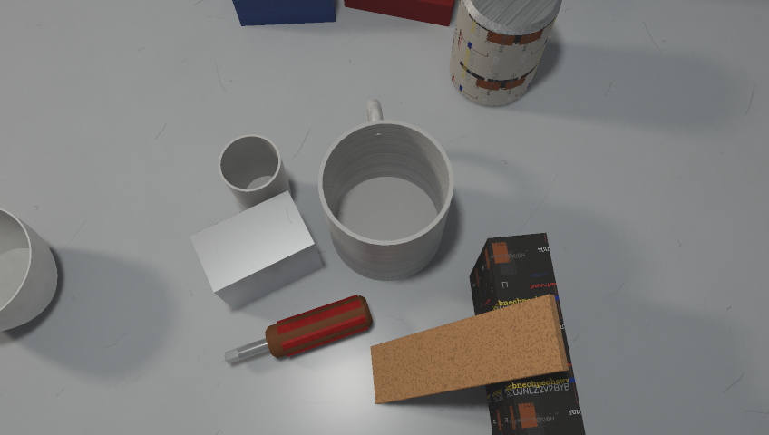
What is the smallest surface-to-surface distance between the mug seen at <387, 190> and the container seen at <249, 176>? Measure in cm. 3.3
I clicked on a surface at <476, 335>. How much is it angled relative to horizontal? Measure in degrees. 52
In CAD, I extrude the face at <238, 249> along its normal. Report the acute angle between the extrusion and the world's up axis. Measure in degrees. 0
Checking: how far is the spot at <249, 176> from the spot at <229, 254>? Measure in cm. 9.3
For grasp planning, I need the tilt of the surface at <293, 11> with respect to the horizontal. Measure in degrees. 90
